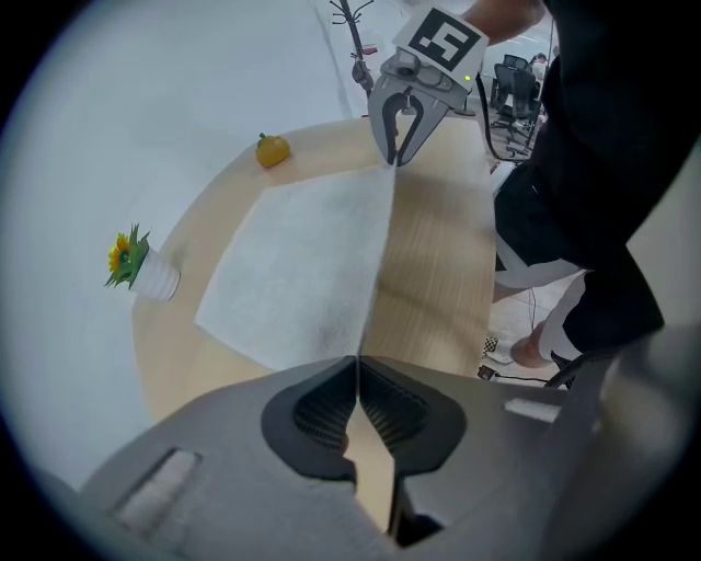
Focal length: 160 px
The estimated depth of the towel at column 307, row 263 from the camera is 0.199m.
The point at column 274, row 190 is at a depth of 0.309m.
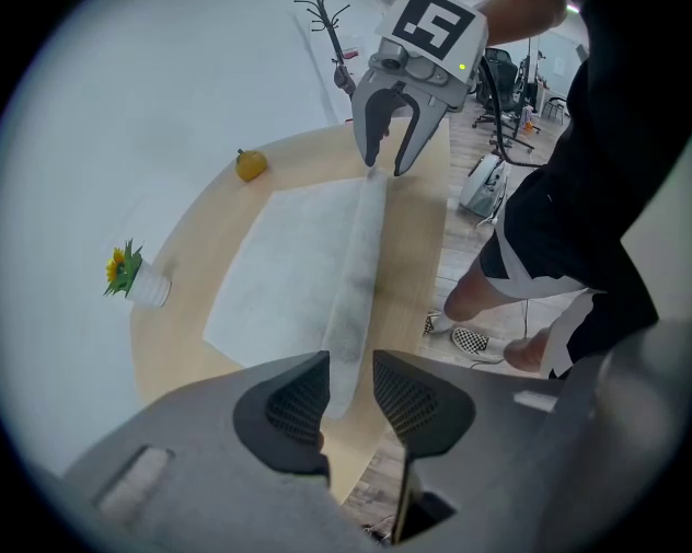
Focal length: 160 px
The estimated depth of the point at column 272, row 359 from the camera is 0.162m.
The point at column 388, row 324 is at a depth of 0.148m.
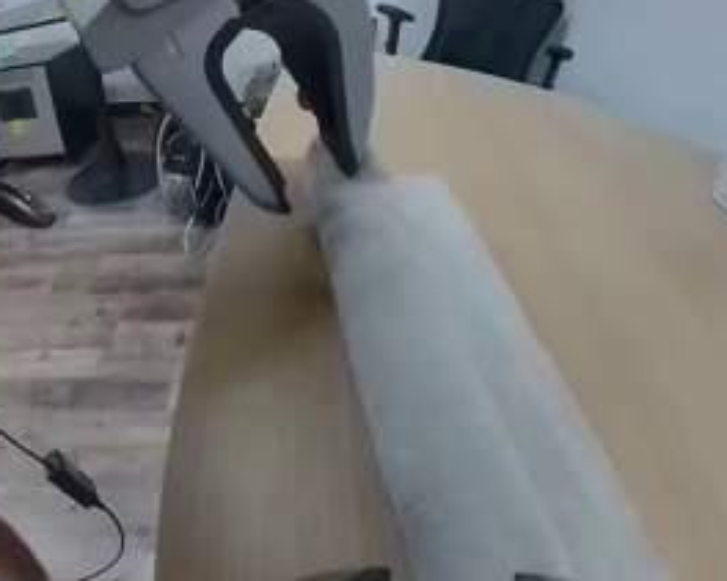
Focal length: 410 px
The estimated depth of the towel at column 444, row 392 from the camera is 0.162m.
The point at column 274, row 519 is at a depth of 0.124m.
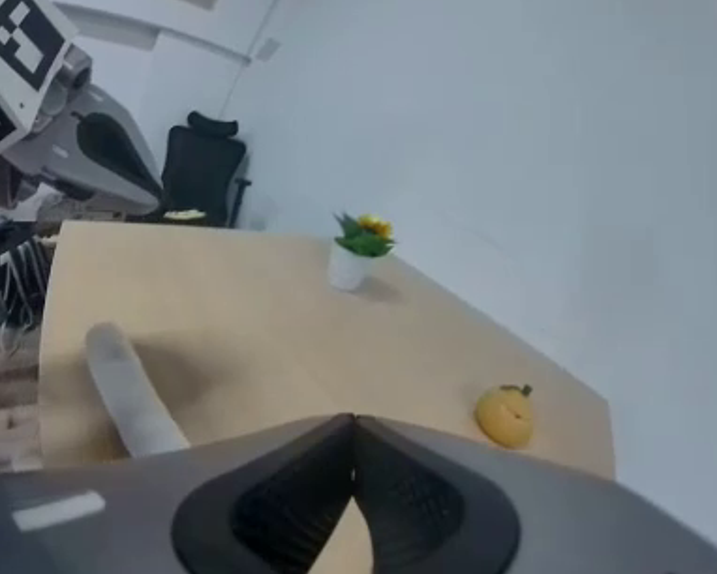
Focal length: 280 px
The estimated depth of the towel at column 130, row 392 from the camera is 0.232m.
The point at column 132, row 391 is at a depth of 0.236m.
